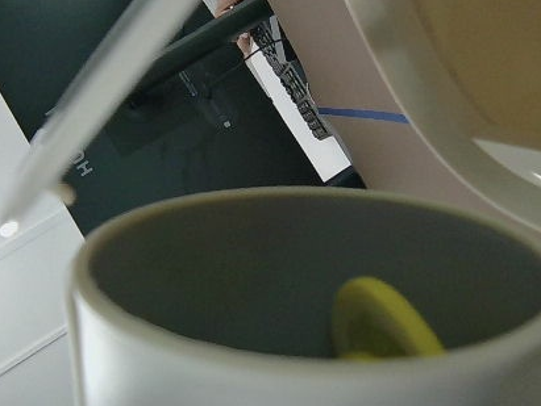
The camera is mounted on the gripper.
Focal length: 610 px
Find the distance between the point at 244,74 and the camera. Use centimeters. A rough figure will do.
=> 85cm
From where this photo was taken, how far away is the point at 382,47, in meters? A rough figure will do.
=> 0.19m
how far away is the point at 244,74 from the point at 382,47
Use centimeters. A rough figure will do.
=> 68cm
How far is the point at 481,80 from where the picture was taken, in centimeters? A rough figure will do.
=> 19cm
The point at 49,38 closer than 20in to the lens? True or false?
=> false
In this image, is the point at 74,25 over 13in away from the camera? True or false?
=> true
